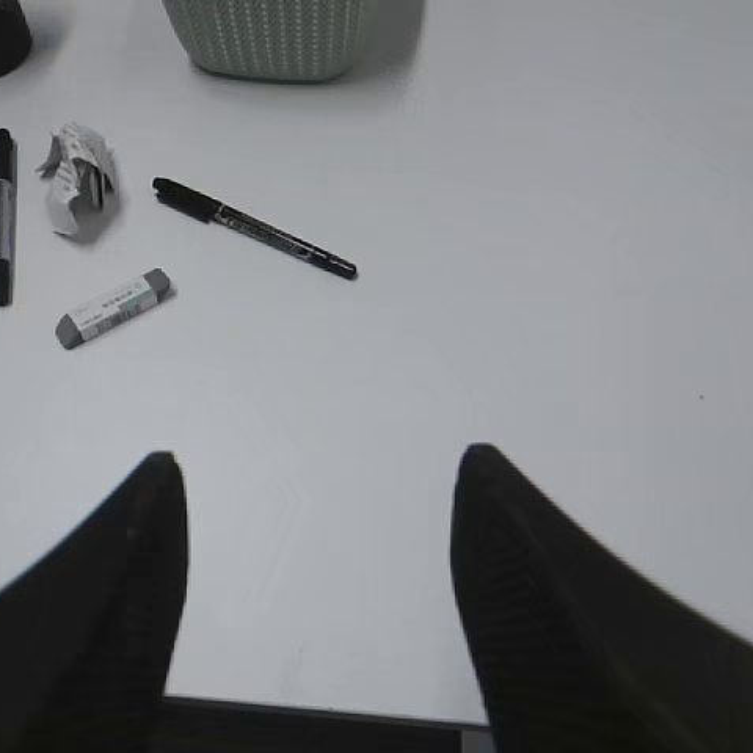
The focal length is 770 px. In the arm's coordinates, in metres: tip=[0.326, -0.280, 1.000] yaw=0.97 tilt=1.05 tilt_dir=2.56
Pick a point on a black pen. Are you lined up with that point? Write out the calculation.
Black pen: pixel (196, 204)
Where the gripper would land if it went straight down: (342, 743)
Offset right in the image ~ -0.076 m
Offset up in the image ~ 0.285 m
Image right, in the arm's axes = (cos(yaw), sin(yaw)) = (cos(0.97), sin(0.97)) = (0.565, 0.825)
Image up, in the arm's axes = (-sin(yaw), cos(yaw)) = (-0.825, 0.565)
Move = offset right * image right + offset up * image up = -0.076 * (0.565, 0.825) + 0.285 * (-0.825, 0.565) = (-0.278, 0.098) m
Target = tip + move = (0.326, -0.280) + (-0.278, 0.098) = (0.048, -0.182) m
Distance to move = sqrt((-0.278)**2 + 0.098**2) = 0.295 m
Lined up (within 0.02 m)? 0.295 >= 0.02, so no
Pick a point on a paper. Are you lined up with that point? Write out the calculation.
Paper: pixel (79, 163)
Where the gripper would land if it went straight down: (342, 743)
Offset right in the image ~ -0.137 m
Offset up in the image ~ 0.288 m
Image right, in the arm's axes = (cos(yaw), sin(yaw)) = (cos(0.97), sin(0.97)) = (0.565, 0.825)
Image up, in the arm's axes = (-sin(yaw), cos(yaw)) = (-0.825, 0.565)
Move = offset right * image right + offset up * image up = -0.137 * (0.565, 0.825) + 0.288 * (-0.825, 0.565) = (-0.315, 0.050) m
Target = tip + move = (0.326, -0.280) + (-0.315, 0.050) = (0.011, -0.230) m
Distance to move = sqrt((-0.315)**2 + 0.050**2) = 0.319 m
Lined up (within 0.02 m)? 0.319 >= 0.02, so no
